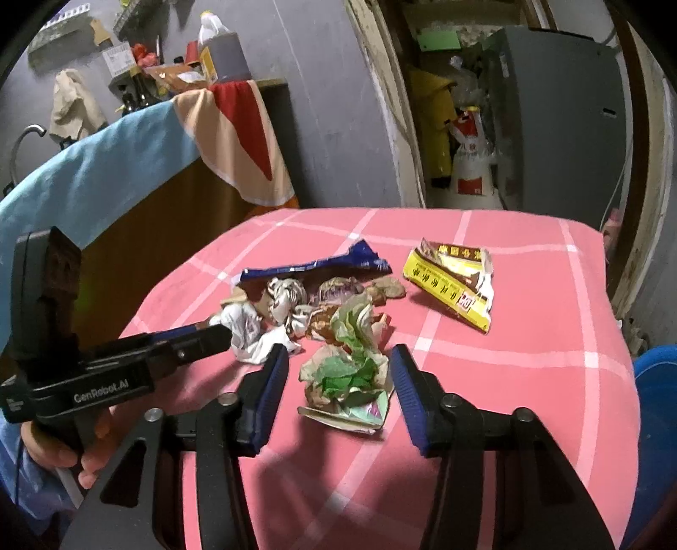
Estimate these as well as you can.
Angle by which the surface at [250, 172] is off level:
86 degrees
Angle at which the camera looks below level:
36 degrees
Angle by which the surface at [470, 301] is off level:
39 degrees
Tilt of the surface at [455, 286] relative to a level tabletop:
56 degrees
